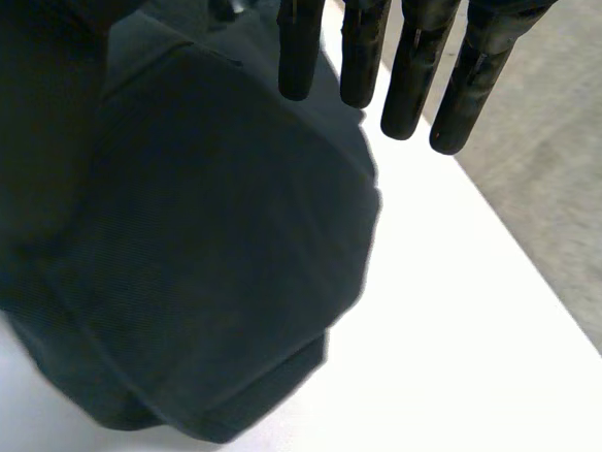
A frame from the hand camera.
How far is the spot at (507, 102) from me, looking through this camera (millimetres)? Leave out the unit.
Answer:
651
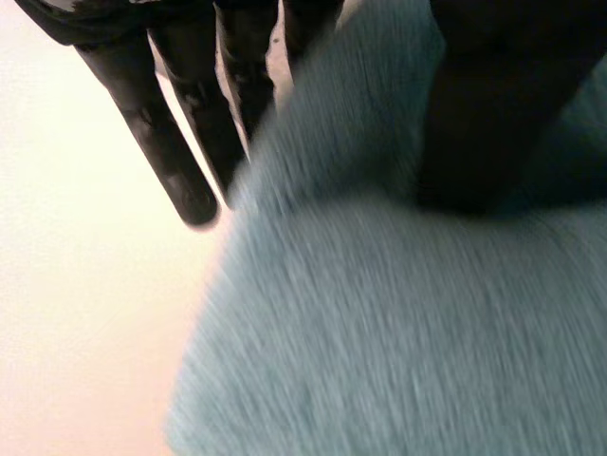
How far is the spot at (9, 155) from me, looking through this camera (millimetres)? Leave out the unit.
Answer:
329
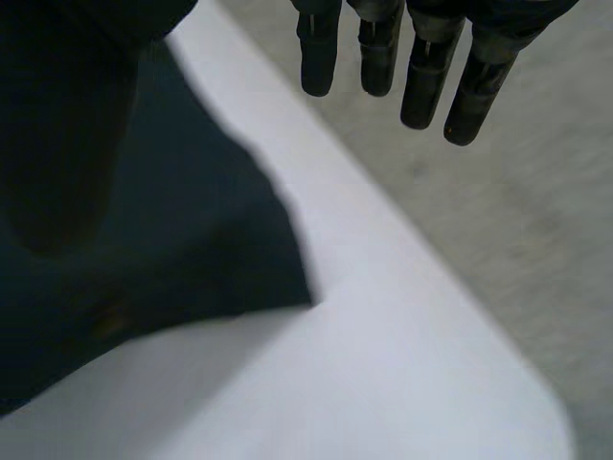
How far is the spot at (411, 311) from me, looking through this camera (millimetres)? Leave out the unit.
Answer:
463
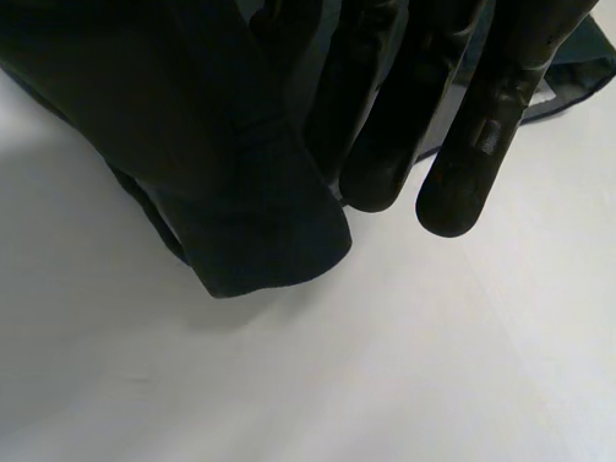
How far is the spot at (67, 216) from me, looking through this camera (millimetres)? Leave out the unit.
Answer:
147
